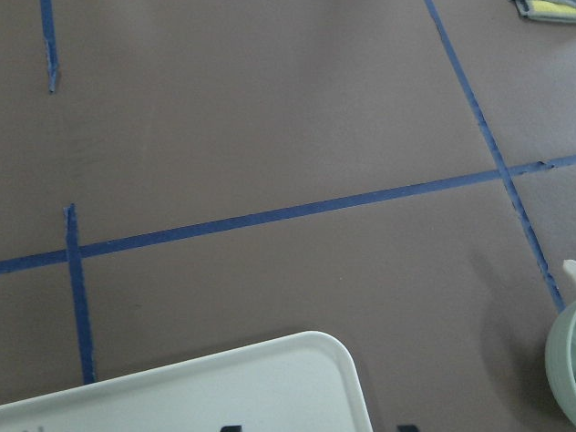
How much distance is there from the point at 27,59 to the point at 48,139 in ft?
0.271

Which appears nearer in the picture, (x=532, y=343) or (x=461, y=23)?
(x=532, y=343)

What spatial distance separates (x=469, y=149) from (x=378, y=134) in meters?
0.095

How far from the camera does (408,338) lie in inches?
13.87

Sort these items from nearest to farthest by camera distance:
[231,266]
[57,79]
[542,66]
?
[231,266] → [57,79] → [542,66]

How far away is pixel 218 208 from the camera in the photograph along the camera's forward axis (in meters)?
0.360

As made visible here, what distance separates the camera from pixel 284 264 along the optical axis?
1.163 ft

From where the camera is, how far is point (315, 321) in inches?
13.53

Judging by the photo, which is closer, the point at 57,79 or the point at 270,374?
the point at 270,374

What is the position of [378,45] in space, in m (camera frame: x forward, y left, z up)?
(0.446, -0.095, 0.180)

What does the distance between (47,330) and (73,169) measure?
0.129 m

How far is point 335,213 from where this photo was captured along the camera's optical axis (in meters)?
0.377

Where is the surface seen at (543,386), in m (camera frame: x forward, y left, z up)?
(0.358, -0.217, -0.145)

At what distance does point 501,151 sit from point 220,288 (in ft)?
1.020

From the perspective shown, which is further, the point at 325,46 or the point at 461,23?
the point at 461,23

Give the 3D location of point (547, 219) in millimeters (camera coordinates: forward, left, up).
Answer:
(412, -253, -3)

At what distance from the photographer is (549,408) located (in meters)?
0.352

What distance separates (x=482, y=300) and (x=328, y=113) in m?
0.221

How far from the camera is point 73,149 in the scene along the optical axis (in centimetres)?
35.4

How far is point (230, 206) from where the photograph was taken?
1.190ft

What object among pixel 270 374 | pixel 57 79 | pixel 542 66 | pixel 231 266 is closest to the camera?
pixel 270 374

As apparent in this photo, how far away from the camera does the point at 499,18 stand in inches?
19.26

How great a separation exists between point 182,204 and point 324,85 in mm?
183
